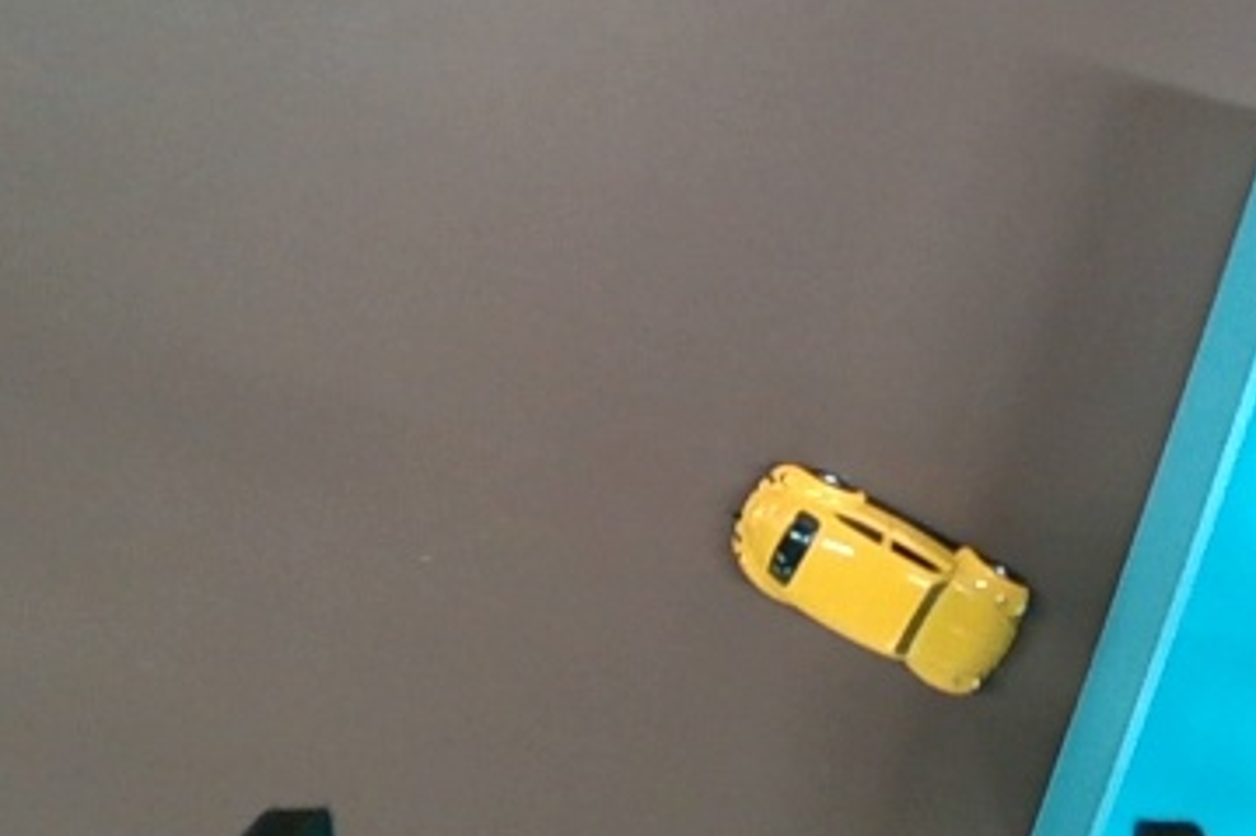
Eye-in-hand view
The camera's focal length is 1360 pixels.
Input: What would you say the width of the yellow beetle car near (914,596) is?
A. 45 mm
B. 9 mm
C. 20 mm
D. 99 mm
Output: A.
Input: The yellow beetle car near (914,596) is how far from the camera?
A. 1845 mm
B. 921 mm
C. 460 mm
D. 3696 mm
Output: C.
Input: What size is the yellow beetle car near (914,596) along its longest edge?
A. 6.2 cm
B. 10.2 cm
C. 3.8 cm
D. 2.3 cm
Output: B.
